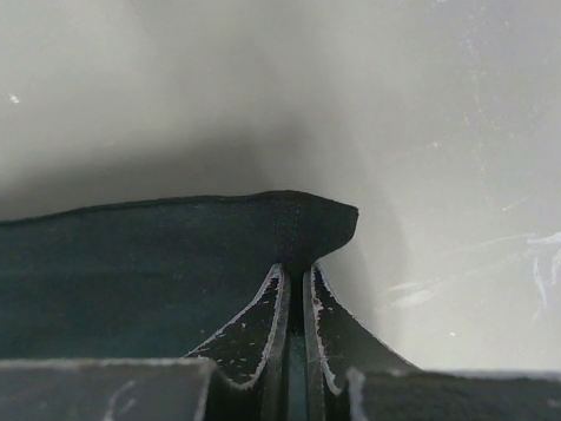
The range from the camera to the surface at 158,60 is 169 millimetres.
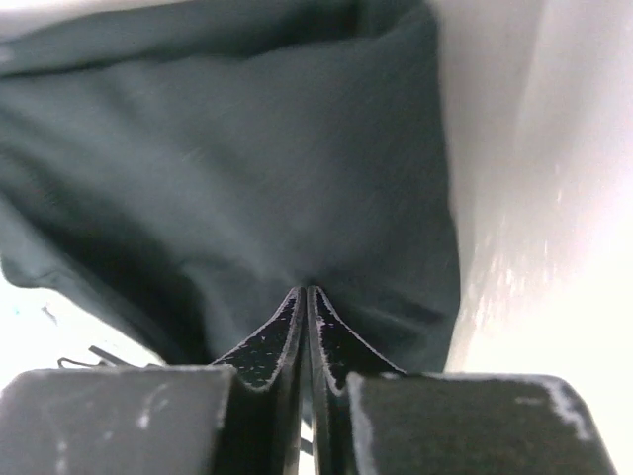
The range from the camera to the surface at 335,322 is 105 millimetres.
